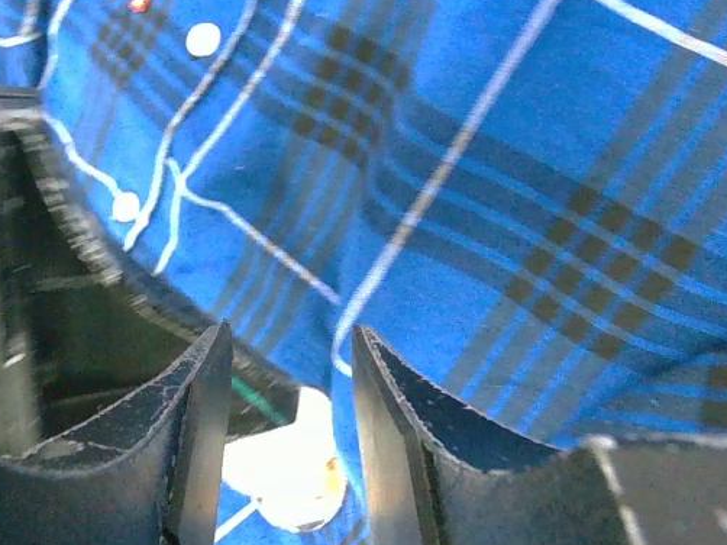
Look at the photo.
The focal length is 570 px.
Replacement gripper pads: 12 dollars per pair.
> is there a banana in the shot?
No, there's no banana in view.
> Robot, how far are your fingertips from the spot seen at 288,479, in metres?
Straight-line range from the fingertips to the spot seen at 288,479: 0.086 m.
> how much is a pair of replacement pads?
A pair costs 12 dollars.
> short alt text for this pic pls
Gripper jaws over blue plaid fabric
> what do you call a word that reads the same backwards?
a palindrome
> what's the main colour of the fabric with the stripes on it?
It's mostly blue.
